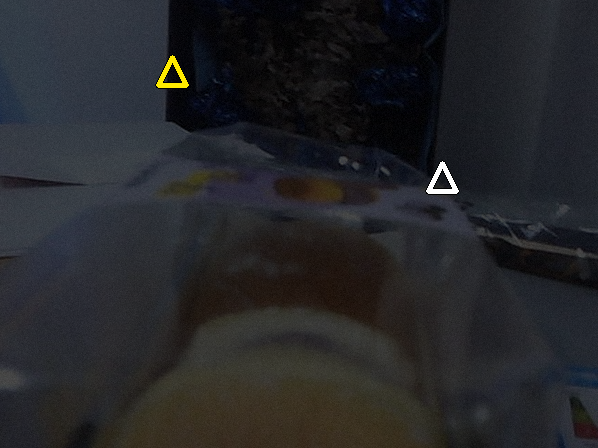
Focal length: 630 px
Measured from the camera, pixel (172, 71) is 490 millimeters away.
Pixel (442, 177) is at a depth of 630 millimeters.
